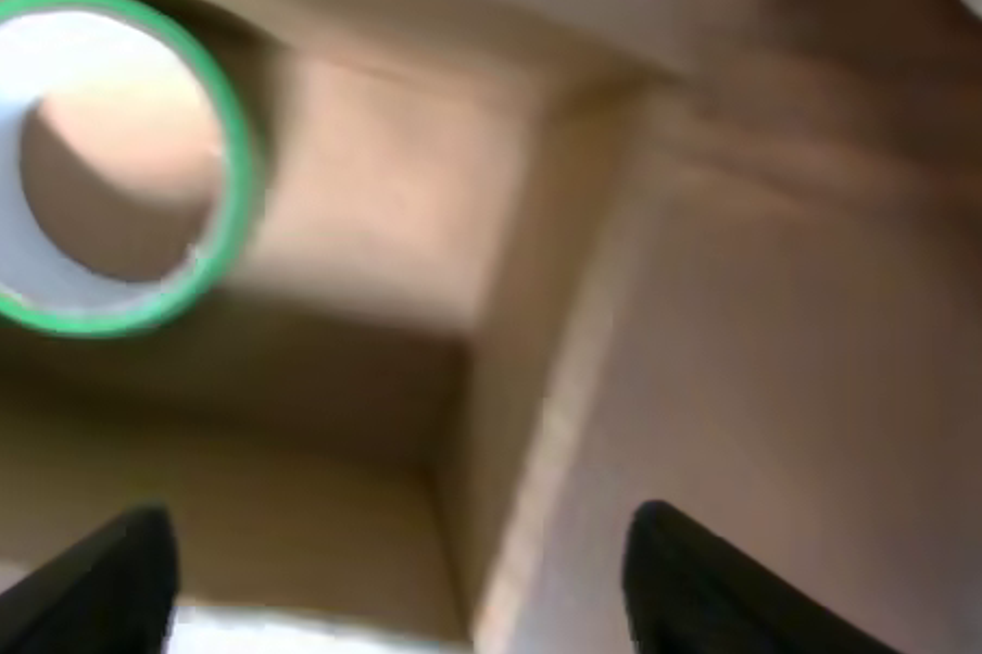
Is the green tape roll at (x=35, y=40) sitting left or right of the fingertips? left
tcp to the green tape roll along the approach axis, how far
(Unit: cm) around 13.7 cm
Quick one: in the hand's frame, is the green tape roll up or down from the tool line, and how far? (Unit: cm) 5.6 cm up
